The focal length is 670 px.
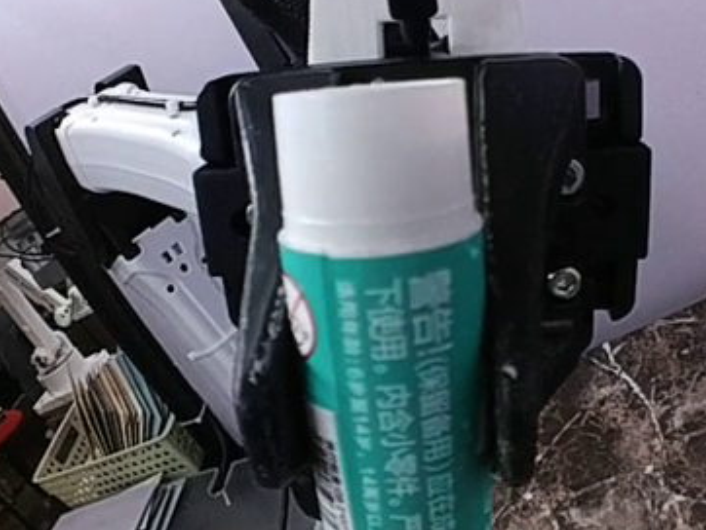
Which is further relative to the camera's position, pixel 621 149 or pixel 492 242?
pixel 621 149

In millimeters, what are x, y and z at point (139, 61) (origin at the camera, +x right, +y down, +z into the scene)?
(-215, -198, 621)

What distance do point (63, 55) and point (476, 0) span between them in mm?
609

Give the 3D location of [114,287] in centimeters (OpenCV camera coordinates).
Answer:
(-27.7, 2.8, 74.4)

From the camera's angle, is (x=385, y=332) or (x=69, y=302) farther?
(x=69, y=302)

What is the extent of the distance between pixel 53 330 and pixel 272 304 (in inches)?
53.70

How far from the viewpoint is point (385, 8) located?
5.55 inches

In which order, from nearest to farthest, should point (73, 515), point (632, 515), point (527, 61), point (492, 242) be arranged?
point (492, 242) → point (527, 61) → point (632, 515) → point (73, 515)

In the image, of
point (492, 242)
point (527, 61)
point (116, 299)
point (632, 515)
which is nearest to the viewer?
point (492, 242)

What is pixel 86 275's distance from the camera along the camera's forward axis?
0.723 meters

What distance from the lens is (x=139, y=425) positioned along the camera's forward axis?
0.848 m

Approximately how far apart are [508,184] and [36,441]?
3.055 metres

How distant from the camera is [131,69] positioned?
442mm

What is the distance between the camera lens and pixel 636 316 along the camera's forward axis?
2.175 feet

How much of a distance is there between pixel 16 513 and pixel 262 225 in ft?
9.398

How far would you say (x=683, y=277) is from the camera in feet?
2.102

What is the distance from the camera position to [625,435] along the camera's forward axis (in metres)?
0.521

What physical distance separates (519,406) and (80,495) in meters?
0.969

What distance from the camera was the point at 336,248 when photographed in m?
0.067

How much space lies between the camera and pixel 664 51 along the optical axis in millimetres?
548

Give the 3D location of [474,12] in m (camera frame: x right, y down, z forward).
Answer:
(0.027, -0.057, 0.142)

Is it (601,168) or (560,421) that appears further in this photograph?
(560,421)

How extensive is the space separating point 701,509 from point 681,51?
404 millimetres
